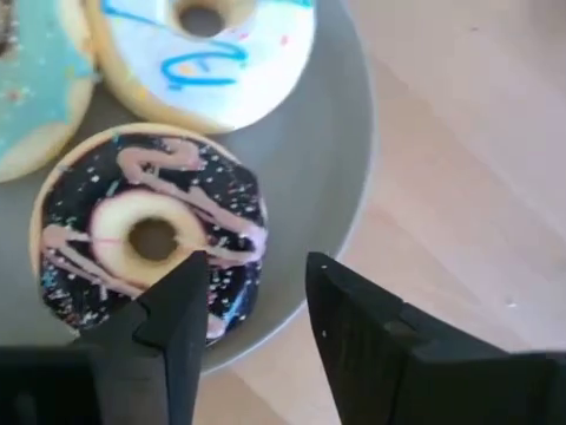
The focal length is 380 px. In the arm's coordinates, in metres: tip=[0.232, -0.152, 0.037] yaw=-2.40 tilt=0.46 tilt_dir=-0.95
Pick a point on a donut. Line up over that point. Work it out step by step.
Donut: pixel (147, 198)
Going straight down, the gripper lands at: (256, 273)
Offset right in the picture ≈ -0.036 m
Offset up in the picture ≈ 0.025 m
Picture right, in the arm's axes = (cos(yaw), sin(yaw)) = (cos(-2.40), sin(-2.40)) = (-0.737, -0.675)
Picture up, in the arm's axes = (-sin(yaw), cos(yaw)) = (0.675, -0.737)
Move = offset right × picture right + offset up × picture up = -0.036 × (-0.737, -0.675) + 0.025 × (0.675, -0.737) = (0.043, 0.006) m
Goal = tip + move = (0.232, -0.152) + (0.043, 0.006) = (0.275, -0.146) m
Distance to move = √(0.043² + 0.006²) = 0.043 m
Lined up before the move (within 0.02 m)? 0.043 ≥ 0.02, so no
